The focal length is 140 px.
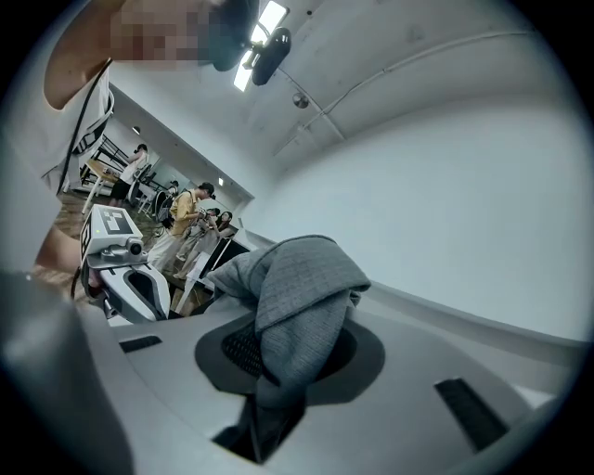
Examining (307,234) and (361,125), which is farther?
(361,125)

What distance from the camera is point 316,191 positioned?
1.308 meters

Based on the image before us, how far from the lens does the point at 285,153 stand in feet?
8.469

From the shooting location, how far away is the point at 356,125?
54.60 inches

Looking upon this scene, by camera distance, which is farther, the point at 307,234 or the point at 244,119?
the point at 244,119

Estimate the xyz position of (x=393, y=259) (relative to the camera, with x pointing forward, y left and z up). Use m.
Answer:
(0.480, -0.391, -0.100)

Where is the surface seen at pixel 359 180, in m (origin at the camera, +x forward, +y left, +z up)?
(0.918, -0.474, 0.385)

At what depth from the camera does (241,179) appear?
260.2 centimetres

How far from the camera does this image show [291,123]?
201.1 centimetres

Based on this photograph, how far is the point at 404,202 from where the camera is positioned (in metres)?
0.566

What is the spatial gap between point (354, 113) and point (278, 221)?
5.145ft

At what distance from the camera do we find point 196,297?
1.976 meters

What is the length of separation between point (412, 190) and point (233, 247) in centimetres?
178.5

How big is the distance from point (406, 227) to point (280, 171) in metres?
2.915

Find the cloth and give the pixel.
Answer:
(297, 297)

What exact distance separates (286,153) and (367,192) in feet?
7.538

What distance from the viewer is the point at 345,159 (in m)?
1.265

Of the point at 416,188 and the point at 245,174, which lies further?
the point at 245,174
